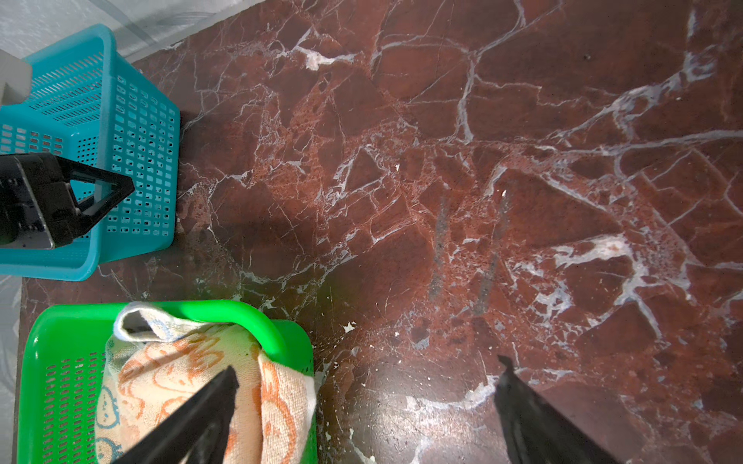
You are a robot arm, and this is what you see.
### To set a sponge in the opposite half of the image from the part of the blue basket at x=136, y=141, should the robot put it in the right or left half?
Right.

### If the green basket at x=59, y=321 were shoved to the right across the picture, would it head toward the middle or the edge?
The middle.

